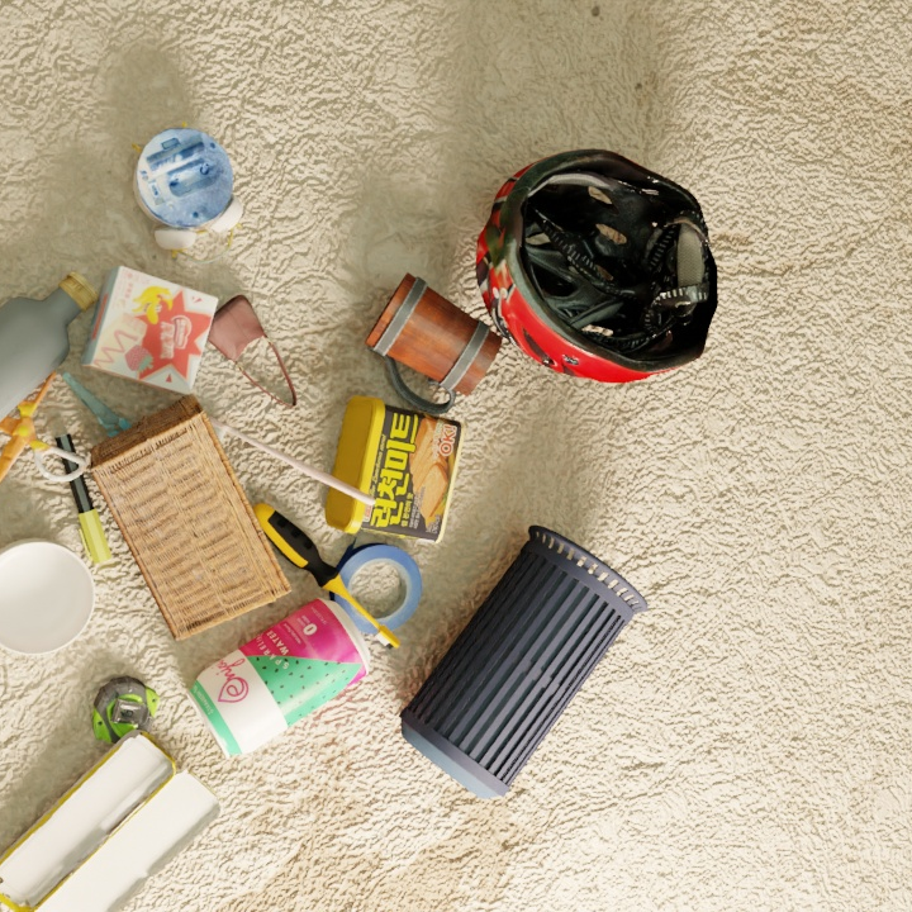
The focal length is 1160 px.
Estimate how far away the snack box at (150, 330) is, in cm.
104.9
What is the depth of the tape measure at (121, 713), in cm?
109.4
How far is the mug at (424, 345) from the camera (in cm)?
112.9
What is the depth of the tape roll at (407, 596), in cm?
116.9
